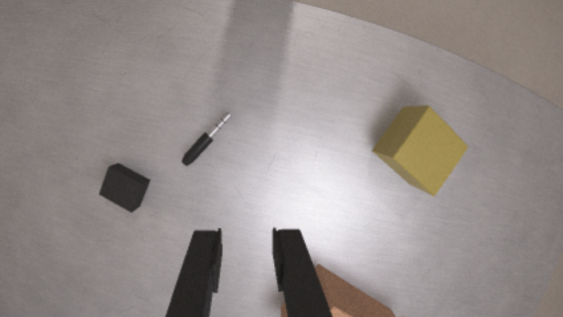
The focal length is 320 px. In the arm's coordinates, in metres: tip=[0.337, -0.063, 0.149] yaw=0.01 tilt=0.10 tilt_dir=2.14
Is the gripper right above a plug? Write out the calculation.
Plug: at (204, 141)
Where the gripper would land: (258, 157)
Error right in the picture ≈ -0.050 m
Error up in the picture ≈ 0.017 m
Picture right, in the arm's axes = (cos(yaw), sin(yaw)) = (cos(0.01), sin(0.01)) = (1.000, 0.010)
Picture up, in the arm's axes = (-sin(yaw), cos(yaw)) = (-0.010, 1.000)
Move = error right × picture right + error up × picture up = -0.050 × (1.000, 0.010) + 0.017 × (-0.010, 1.000) = (-0.050, 0.017) m
Target = tip + move = (0.337, -0.063) + (-0.050, 0.017) = (0.287, -0.046) m
Distance to move = √((-0.050)² + 0.017²) = 0.053 m
Lined up (within 0.02 m)? 0.053 ≥ 0.02, so no
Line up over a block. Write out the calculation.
Block: at (123, 187)
Where the gripper would land: (258, 157)
Error right in the picture ≈ -0.130 m
Error up in the picture ≈ -0.025 m
Picture right, in the arm's axes = (cos(yaw), sin(yaw)) = (cos(0.01), sin(0.01)) = (1.000, 0.010)
Picture up, in the arm's axes = (-sin(yaw), cos(yaw)) = (-0.010, 1.000)
Move = error right × picture right + error up × picture up = -0.130 × (1.000, 0.010) + (-0.025) × (-0.010, 1.000) = (-0.130, -0.026) m
Target = tip + move = (0.337, -0.063) + (-0.130, -0.026) = (0.207, -0.089) m
Distance to move = √((-0.130)² + (-0.026)²) = 0.133 m
Lined up to begin with (within 0.02 m)? 0.133 ≥ 0.02, so no
